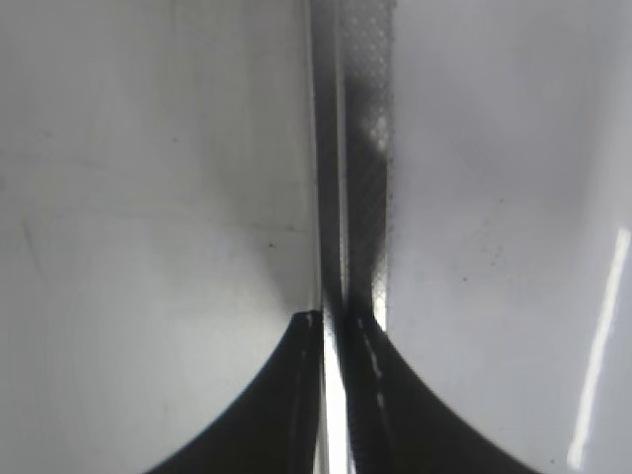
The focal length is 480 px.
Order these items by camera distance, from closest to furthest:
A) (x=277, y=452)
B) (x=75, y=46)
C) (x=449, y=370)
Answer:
(x=277, y=452) → (x=75, y=46) → (x=449, y=370)

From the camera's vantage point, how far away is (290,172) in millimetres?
130

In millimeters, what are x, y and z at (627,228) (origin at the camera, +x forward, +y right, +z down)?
(141, 90, 2)

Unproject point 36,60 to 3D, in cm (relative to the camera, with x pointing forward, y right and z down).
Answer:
(11.6, -6.6, -3.8)

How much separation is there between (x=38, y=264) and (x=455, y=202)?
4.63 inches

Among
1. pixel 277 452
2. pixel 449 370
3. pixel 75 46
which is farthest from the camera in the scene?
pixel 449 370

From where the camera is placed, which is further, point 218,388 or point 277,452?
point 218,388

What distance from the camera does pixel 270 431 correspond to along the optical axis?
0.071 meters

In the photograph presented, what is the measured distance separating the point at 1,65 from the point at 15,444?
0.120 meters

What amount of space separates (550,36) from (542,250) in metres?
0.059

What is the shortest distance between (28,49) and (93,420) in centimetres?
11.2

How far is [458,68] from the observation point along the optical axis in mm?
121

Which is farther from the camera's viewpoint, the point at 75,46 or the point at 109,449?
the point at 109,449

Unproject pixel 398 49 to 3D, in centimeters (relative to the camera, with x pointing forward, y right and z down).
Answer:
(11.8, 2.0, -4.1)

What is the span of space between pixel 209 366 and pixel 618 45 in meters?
0.142

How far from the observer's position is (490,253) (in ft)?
0.466

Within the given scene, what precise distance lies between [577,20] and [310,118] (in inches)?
2.68

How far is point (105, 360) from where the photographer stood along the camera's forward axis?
0.489 ft

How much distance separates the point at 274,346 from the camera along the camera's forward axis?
0.487 feet

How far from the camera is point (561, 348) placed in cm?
15.6

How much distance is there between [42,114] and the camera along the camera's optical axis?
12.1cm

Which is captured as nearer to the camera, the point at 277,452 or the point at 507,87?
the point at 277,452

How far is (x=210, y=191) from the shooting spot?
131 millimetres
